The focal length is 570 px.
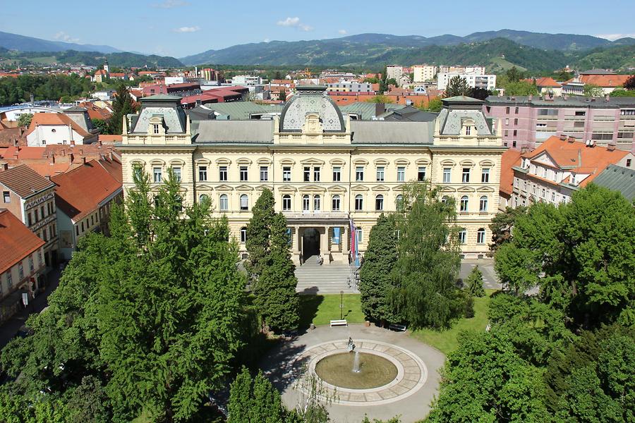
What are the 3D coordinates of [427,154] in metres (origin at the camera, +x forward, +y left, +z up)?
(64.31, -12.41, 6.47)

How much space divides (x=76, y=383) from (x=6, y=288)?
19.5m

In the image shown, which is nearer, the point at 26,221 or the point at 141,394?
the point at 141,394

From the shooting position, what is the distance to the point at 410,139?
212 feet

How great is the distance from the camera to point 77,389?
101 feet

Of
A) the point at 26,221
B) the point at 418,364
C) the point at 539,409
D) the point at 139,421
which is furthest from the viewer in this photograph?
the point at 26,221

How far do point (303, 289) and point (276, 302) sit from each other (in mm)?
13957

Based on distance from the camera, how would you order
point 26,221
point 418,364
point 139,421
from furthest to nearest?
1. point 26,221
2. point 418,364
3. point 139,421

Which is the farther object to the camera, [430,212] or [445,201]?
[445,201]

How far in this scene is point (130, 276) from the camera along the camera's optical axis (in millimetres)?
29547

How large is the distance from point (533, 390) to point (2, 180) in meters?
50.2

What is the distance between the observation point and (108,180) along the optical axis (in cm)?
7719

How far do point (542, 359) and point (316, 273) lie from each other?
92.9 feet

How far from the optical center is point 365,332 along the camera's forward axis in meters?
47.3

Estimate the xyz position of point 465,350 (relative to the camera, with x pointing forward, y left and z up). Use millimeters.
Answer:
(27812, -7187, -6775)

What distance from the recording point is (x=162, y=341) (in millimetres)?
31484

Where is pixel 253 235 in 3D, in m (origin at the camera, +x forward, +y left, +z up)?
(47.25, 5.27, -1.95)

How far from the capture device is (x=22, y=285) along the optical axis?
167 ft

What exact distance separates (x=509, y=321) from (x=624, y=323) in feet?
23.9

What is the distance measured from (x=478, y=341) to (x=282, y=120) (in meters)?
41.4

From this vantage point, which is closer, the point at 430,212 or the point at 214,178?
the point at 430,212

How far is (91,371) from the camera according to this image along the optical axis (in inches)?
1352

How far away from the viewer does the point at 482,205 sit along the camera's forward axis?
6556 centimetres
